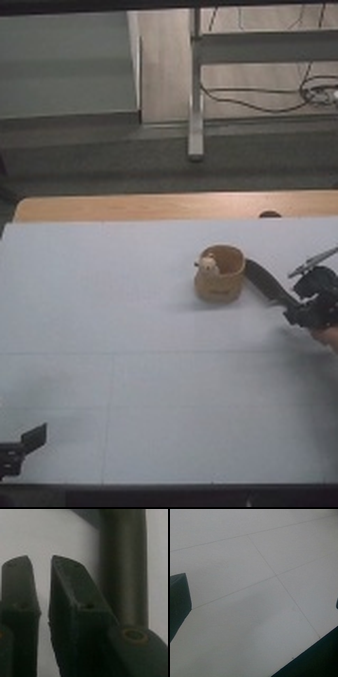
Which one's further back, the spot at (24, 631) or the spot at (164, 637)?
The spot at (164, 637), I'd say.

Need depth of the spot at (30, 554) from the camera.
The camera is 5.4 in from the spot at (30, 554).

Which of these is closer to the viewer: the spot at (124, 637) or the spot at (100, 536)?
The spot at (124, 637) is nearer.

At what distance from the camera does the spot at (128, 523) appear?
Estimated at 5.3 in.

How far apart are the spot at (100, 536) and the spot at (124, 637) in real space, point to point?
About 2.8 in apart.

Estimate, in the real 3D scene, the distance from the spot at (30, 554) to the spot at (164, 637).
Just about 2.6 in.

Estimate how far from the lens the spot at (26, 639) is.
Its depth is about 3.0 in.

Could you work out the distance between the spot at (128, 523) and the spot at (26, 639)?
About 3.0 in.

